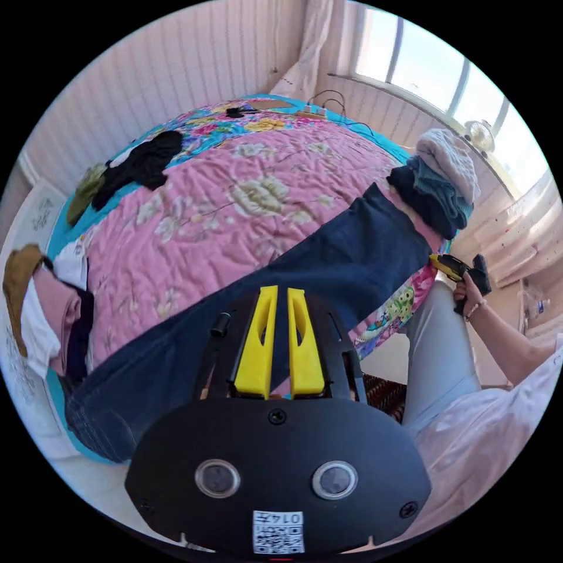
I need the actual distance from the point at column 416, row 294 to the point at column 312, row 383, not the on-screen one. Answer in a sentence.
It comes to 494 mm.
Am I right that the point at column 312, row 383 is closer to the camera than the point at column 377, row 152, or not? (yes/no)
Yes.
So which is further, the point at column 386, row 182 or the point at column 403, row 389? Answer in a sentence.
My answer is the point at column 386, row 182.
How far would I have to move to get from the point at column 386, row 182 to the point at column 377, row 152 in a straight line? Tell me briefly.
Close to 315 mm.
